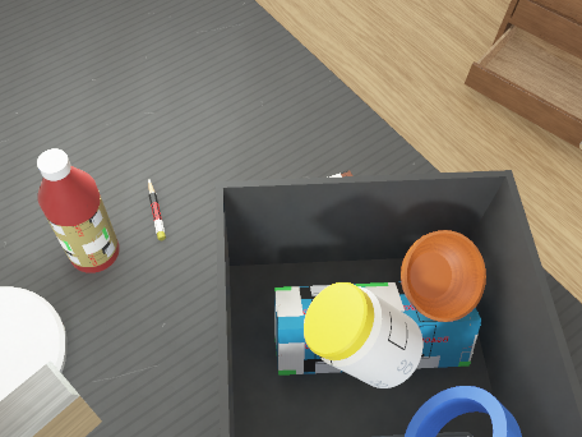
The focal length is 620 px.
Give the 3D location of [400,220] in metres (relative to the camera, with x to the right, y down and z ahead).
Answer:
(0.121, 0.003, 0.694)

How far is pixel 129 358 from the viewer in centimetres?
68.9

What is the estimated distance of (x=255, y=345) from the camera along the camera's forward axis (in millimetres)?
702

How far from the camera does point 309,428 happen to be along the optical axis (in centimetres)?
65.6

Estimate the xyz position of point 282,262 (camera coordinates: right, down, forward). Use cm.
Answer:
(-1.0, 5.4, 75.8)

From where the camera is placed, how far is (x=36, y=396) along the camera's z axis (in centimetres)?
23.2

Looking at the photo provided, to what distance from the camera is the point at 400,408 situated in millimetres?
673

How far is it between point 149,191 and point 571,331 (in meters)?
0.541

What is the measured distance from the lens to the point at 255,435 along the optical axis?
2.130 ft

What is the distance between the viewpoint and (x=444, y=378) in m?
0.693

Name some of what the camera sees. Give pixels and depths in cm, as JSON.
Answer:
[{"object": "bowl", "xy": [443, 275], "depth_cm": 66.0}, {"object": "pencil", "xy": [156, 214], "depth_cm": 78.2}]

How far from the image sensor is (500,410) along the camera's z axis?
20.22 inches
